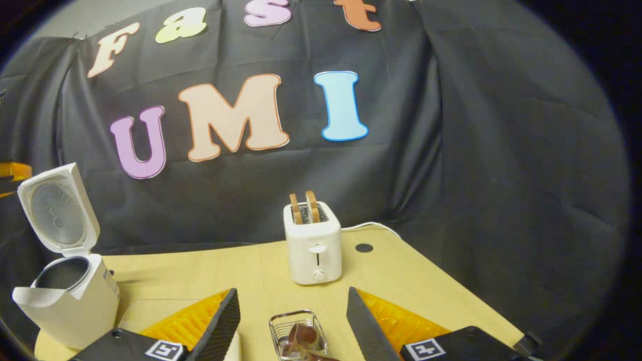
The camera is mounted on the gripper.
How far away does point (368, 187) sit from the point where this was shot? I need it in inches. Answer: 32.2
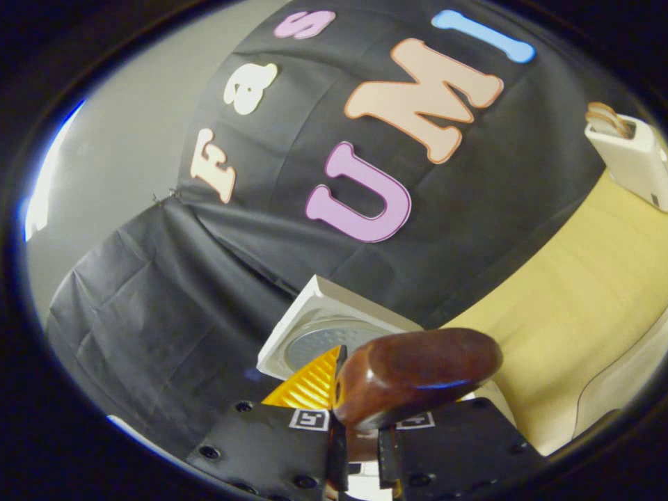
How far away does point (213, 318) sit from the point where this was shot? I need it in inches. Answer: 26.1
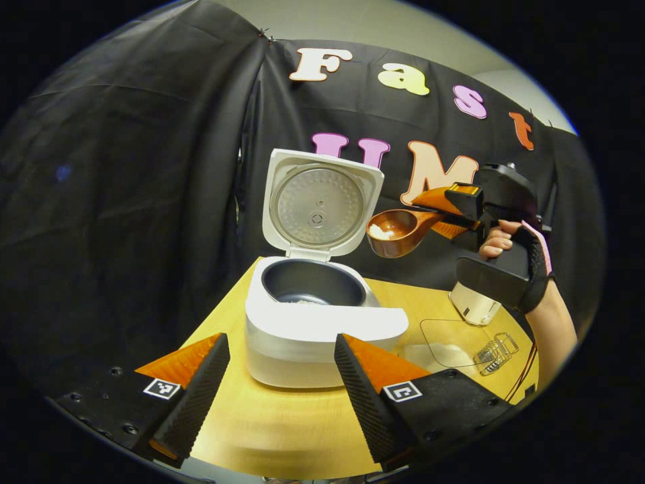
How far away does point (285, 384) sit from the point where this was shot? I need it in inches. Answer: 10.0
